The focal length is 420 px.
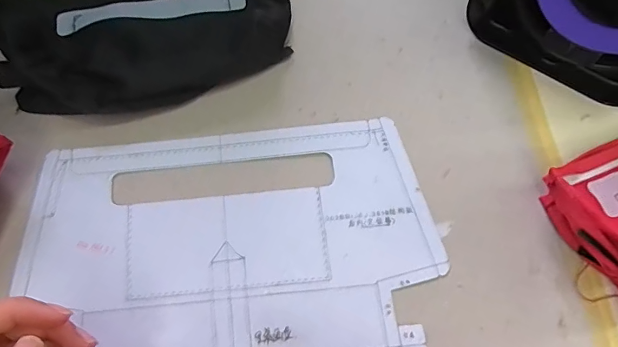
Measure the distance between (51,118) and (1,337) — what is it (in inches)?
6.91

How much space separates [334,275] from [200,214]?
0.10 m

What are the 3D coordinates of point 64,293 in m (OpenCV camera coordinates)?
(-0.166, 0.082, 0.273)

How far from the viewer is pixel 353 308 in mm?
288

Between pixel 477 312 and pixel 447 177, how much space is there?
94 millimetres

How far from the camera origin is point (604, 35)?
294 mm

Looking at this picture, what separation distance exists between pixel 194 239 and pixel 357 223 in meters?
0.12

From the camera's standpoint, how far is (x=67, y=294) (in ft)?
0.90

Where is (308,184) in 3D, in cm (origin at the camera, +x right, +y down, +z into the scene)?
(-0.1, 0.8, 31.3)

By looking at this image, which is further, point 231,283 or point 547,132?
point 547,132

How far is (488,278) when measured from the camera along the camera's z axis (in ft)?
0.99

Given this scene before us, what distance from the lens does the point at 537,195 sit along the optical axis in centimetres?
32.3

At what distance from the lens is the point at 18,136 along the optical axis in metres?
0.31

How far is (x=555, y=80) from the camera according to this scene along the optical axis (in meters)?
0.36

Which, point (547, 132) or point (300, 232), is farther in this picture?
point (547, 132)

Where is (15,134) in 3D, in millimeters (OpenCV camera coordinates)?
(-228, -30, 307)

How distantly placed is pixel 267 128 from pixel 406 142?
4.21 inches

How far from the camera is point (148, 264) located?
286 millimetres

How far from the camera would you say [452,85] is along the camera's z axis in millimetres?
351

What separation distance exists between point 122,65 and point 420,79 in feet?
0.77

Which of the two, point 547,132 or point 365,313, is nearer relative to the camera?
point 365,313
